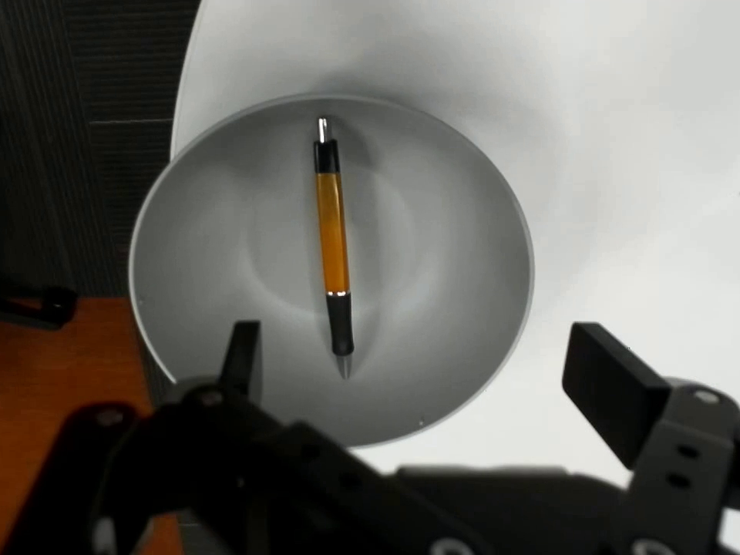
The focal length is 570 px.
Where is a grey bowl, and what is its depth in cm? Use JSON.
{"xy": [224, 247], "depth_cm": 28.4}
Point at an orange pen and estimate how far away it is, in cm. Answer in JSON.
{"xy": [327, 149], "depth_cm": 25.3}
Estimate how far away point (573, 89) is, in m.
0.262
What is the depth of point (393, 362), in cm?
30.2
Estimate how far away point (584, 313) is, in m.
0.316
